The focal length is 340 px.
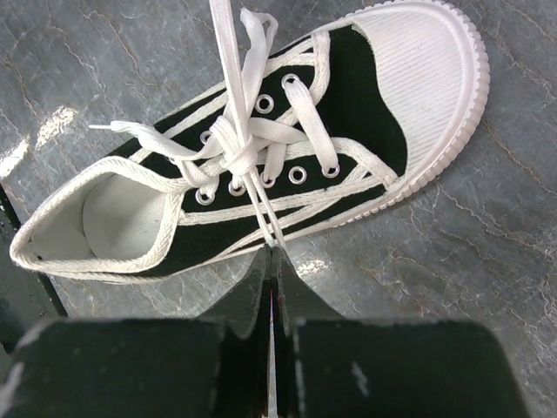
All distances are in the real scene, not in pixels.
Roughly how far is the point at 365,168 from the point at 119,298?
211 millimetres

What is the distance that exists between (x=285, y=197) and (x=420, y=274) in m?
0.098

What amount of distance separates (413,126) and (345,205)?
47 mm

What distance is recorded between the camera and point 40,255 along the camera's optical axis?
0.548 feet

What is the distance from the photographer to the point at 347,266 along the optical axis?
0.688 ft

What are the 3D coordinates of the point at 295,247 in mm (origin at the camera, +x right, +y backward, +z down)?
(12, -217, 24)

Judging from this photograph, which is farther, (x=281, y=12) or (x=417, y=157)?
(x=281, y=12)

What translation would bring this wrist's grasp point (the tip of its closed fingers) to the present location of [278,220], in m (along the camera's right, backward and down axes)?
(0.003, -0.018, -0.015)

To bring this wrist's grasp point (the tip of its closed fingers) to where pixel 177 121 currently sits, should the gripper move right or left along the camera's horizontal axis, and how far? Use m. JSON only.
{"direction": "left", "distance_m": 0.043}

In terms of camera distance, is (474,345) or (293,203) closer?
(474,345)

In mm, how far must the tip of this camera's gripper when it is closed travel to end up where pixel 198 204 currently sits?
40

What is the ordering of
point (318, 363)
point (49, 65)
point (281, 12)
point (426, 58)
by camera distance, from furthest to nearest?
1. point (49, 65)
2. point (281, 12)
3. point (426, 58)
4. point (318, 363)

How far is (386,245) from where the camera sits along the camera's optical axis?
20.2 centimetres

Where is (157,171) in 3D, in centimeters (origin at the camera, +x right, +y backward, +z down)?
(-5.0, -14.4, -1.6)

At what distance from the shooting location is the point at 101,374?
3.1cm

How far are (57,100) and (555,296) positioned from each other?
34.6cm

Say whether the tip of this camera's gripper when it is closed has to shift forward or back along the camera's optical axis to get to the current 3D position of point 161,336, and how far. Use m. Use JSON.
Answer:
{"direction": "back", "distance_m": 0.116}

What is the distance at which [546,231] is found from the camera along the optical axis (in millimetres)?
178

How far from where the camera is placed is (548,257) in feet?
0.590

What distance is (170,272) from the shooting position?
0.578 feet

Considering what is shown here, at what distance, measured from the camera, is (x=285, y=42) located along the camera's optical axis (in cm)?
20.1

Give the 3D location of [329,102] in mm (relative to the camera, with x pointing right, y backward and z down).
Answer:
(25, -158, -50)

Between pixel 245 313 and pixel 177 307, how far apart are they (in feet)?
0.609

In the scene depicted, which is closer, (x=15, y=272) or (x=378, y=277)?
(x=378, y=277)

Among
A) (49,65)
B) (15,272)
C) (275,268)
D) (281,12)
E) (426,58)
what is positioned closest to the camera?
(275,268)

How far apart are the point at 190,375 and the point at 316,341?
12 mm

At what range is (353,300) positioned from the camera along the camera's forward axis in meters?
0.212
